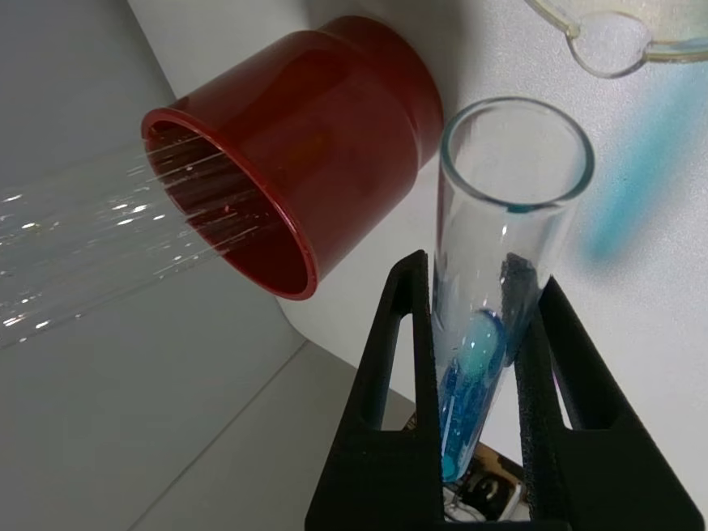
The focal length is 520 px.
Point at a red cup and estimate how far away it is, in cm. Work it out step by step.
Location: (321, 114)
Opposite edges: (253, 56), (370, 229)
Size in pixels = √((370 - 253)² + (229 - 56)²) = 209 px
Real size ≈ 7.3 cm
Distance from the camera = focal length · real size / size in pixels = 520 · 7.3 / 209 = 18.2 cm
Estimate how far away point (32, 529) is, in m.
0.39
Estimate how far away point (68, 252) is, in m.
0.34
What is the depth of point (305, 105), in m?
0.17
